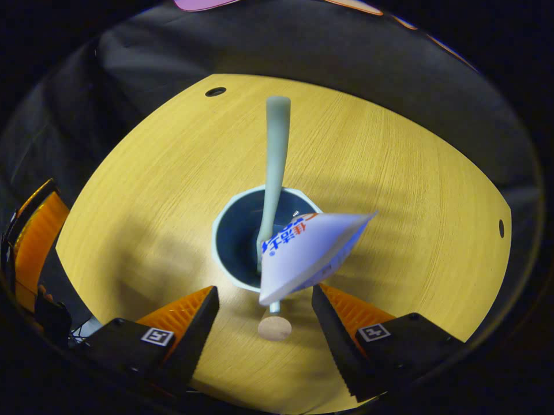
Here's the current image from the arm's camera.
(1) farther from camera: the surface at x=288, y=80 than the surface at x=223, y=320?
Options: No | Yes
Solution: Yes
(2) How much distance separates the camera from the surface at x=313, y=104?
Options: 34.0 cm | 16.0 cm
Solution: 34.0 cm
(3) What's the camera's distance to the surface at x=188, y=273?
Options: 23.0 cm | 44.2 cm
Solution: 23.0 cm
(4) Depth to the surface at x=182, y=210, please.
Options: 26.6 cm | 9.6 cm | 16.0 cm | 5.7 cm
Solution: 26.6 cm
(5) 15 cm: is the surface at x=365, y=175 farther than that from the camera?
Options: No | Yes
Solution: Yes
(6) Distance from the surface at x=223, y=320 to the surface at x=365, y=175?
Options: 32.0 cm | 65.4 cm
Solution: 32.0 cm
